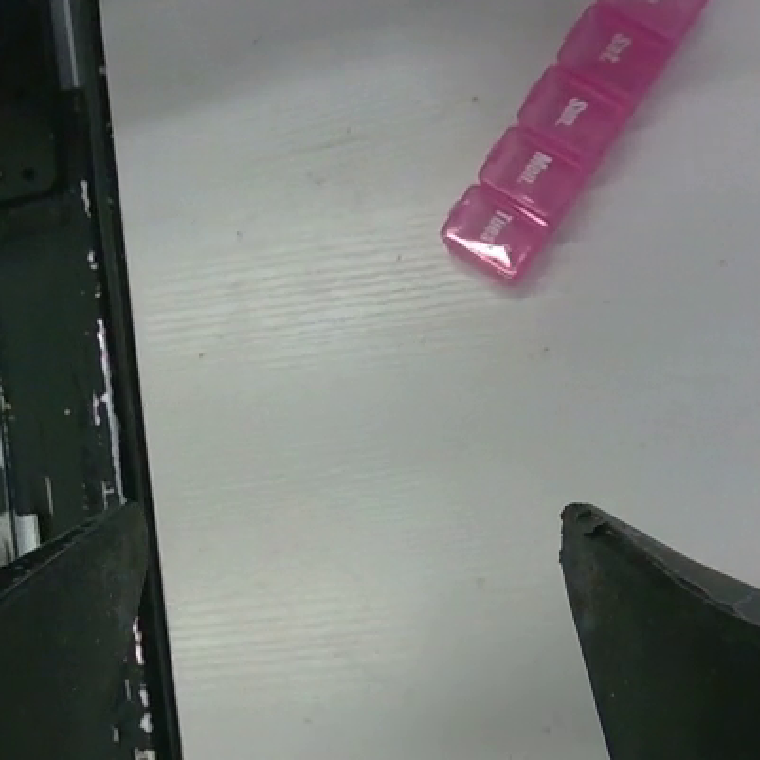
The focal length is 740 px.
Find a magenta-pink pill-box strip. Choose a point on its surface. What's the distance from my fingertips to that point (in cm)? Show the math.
Where the fingertips would meet: pixel (350, 520), depth ≈ 14.9 cm
Magenta-pink pill-box strip: pixel (577, 110), depth ≈ 29.7 cm
Ahead = object depth - fingertip depth = 29.7 - 14.9 = 14.8 cm
Right of the fingertips ≈ 8.9 cm
Down from the fingertips ≈ -14.8 cm
Total distance = √(ahead² + right² + down²) = √(14.8² + 8.9² + (-14.8)²) = 22.7 cm
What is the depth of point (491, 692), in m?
0.325
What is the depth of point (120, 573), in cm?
13.4
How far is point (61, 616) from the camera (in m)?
0.107
